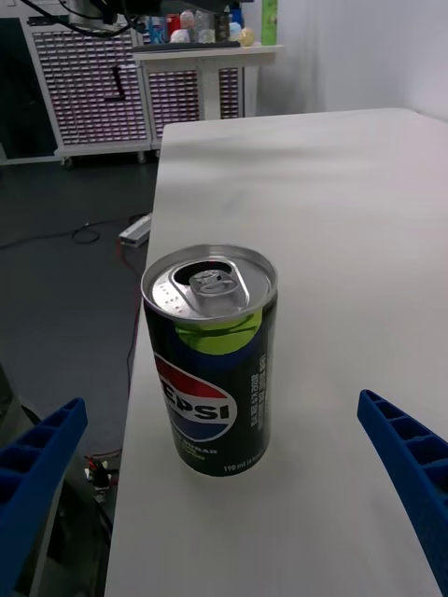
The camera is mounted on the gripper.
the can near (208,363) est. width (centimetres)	5
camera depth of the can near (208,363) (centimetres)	13
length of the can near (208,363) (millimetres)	112
